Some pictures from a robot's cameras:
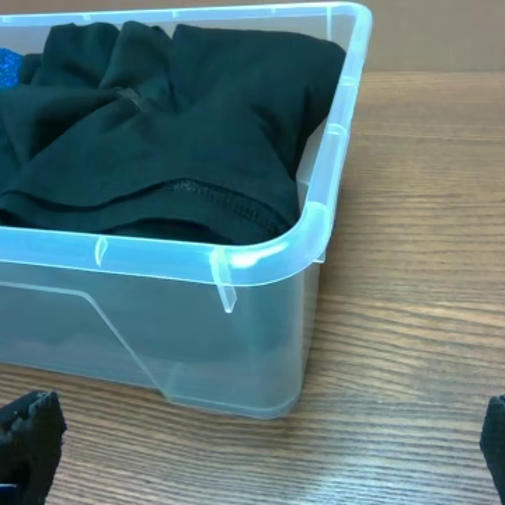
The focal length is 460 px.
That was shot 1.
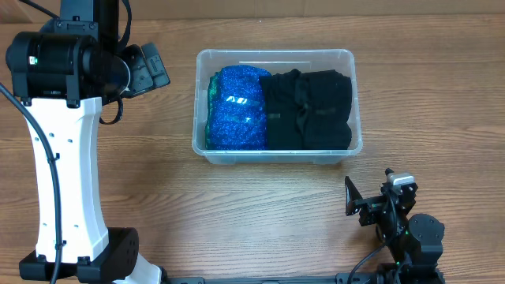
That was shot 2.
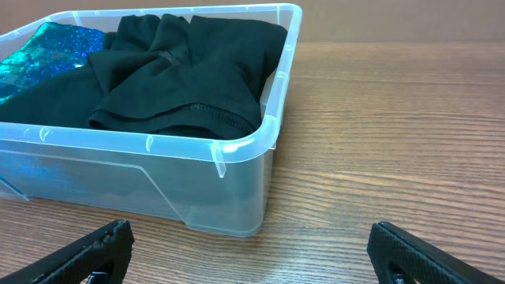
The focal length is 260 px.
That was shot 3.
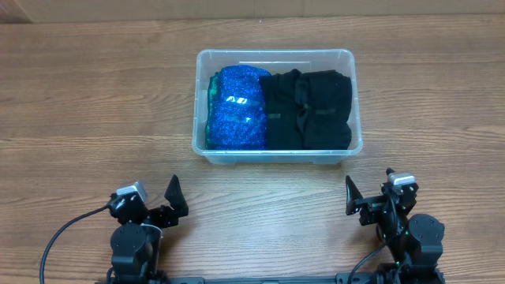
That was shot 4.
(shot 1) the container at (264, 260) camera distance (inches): 6
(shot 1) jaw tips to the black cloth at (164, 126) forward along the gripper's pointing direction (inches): 5
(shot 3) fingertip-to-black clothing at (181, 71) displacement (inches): 2 to the left; 1 up; 5 forward
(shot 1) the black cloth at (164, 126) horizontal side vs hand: left
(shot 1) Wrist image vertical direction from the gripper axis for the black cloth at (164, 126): up
